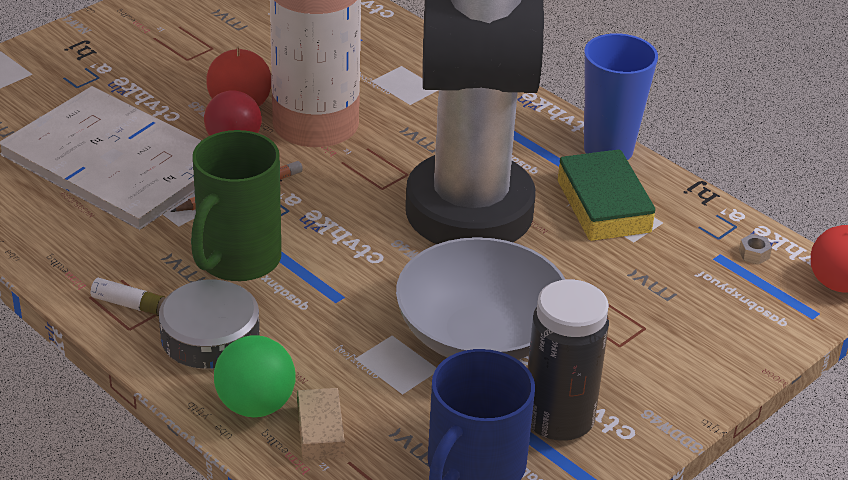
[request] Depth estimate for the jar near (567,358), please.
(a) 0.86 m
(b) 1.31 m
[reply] b
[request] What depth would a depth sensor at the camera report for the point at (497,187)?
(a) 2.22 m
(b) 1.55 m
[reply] b
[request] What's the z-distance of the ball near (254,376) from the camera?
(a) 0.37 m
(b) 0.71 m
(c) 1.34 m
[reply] c
